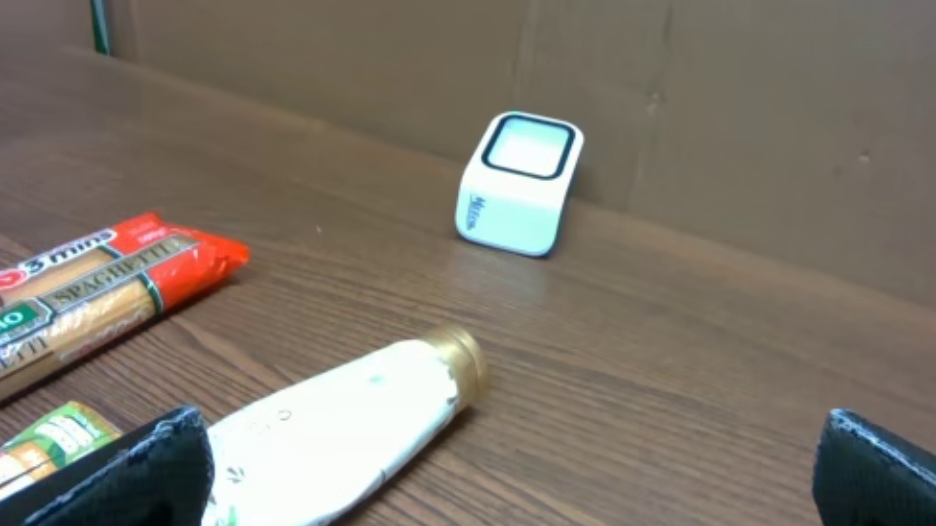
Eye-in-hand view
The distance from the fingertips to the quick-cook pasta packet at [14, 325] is thirty-five centimetres.
